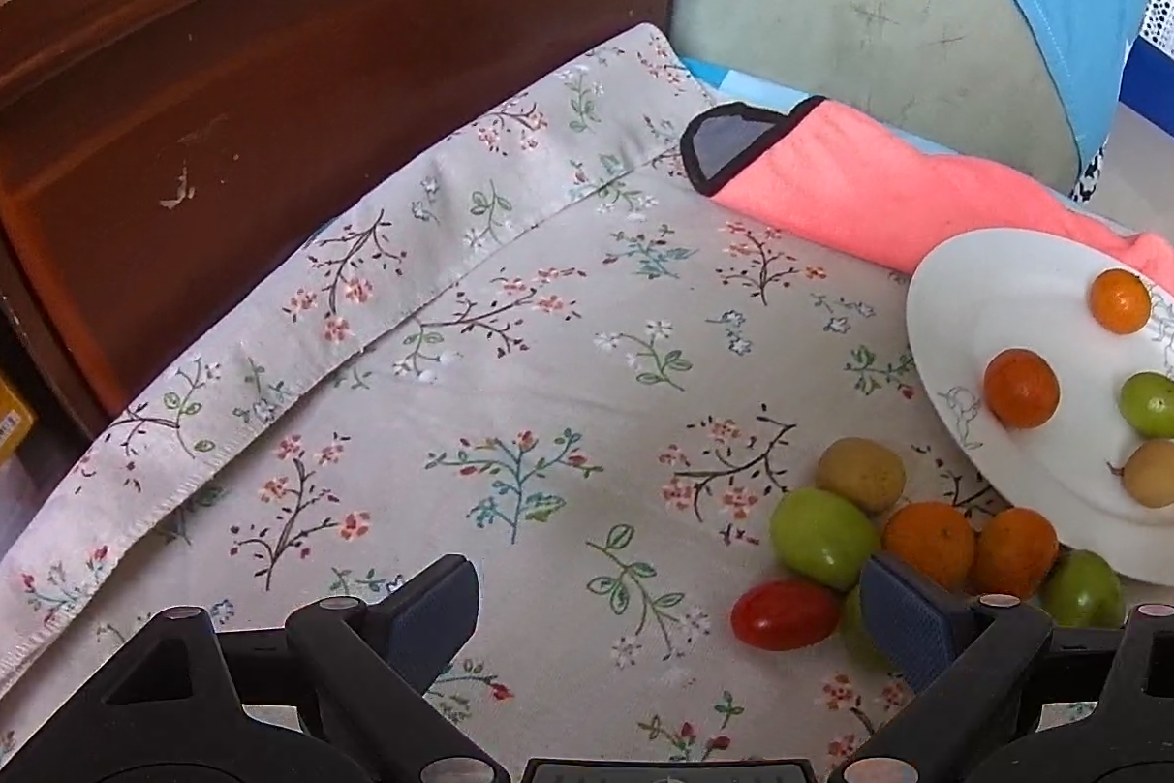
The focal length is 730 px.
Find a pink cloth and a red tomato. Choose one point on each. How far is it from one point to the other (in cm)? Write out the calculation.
Pink cloth: at (840, 182), depth ≈ 33.9 cm
Red tomato: at (780, 615), depth ≈ 19.6 cm
Offset across the image ≈ 17.3 cm
Depth offset = 33.9 − 19.6 = 14.3 cm
Straight-line distance = √(offset across the image² + depth offset²) = √(17.3² + 14.3²) = 22.4 cm
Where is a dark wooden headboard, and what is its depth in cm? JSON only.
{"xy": [156, 103], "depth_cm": 18.1}
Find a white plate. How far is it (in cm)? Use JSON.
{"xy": [990, 292], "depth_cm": 31.5}
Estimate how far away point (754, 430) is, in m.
0.258
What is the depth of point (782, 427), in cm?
26.0
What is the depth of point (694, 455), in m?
0.248
